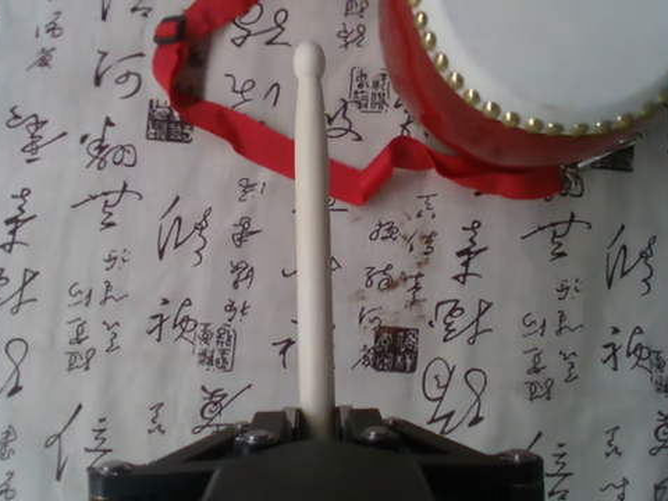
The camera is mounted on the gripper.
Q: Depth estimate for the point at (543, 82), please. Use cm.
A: Close to 32.4 cm.
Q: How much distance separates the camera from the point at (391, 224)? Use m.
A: 0.430 m, roughly.
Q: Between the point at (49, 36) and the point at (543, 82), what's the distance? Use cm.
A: The distance is about 32.6 cm.
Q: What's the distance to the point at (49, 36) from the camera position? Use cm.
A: 43.0 cm.
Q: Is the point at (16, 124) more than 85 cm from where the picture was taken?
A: No
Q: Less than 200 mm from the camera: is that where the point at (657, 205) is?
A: No
